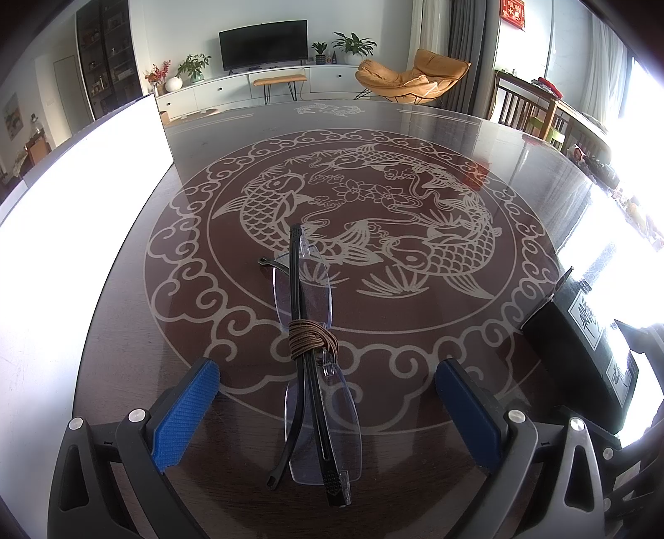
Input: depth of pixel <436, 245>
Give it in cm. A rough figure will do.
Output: roughly 16 cm
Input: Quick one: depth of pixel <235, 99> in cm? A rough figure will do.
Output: roughly 211 cm
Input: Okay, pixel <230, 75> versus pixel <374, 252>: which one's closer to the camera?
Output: pixel <374, 252>
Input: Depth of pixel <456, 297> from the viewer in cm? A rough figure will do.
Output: roughly 13 cm
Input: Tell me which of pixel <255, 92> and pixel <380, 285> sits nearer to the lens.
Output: pixel <380, 285>
